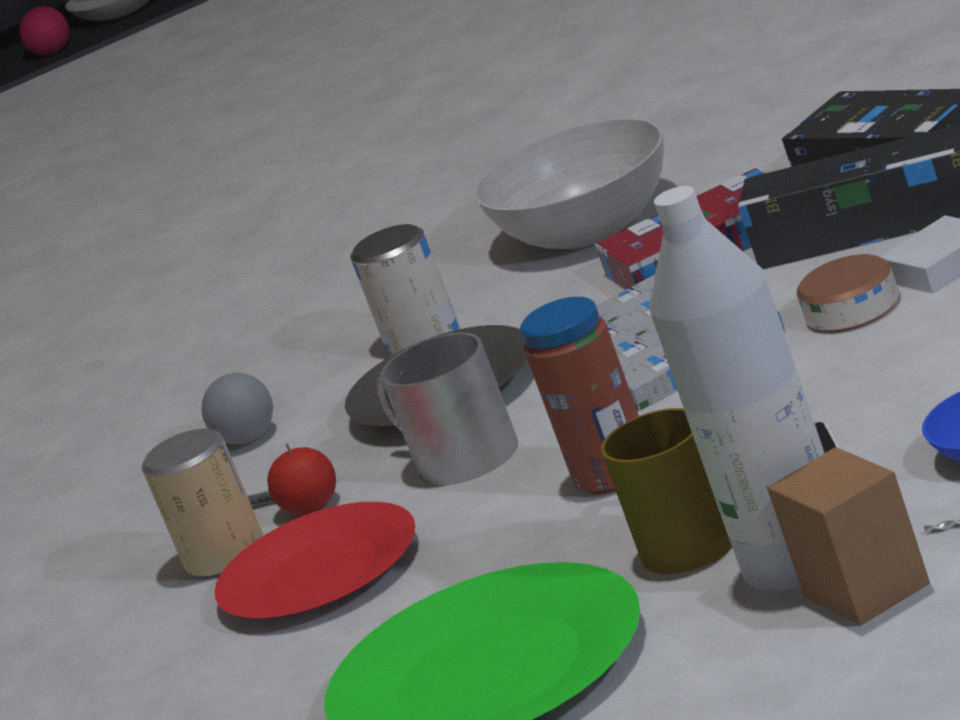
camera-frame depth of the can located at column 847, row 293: 2.73 m
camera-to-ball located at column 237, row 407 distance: 2.93 m
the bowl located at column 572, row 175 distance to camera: 3.22 m
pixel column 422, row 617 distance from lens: 2.50 m
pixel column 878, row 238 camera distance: 2.89 m
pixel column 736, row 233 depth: 2.97 m
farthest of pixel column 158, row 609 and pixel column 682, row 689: Pixel column 158, row 609
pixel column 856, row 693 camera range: 2.21 m
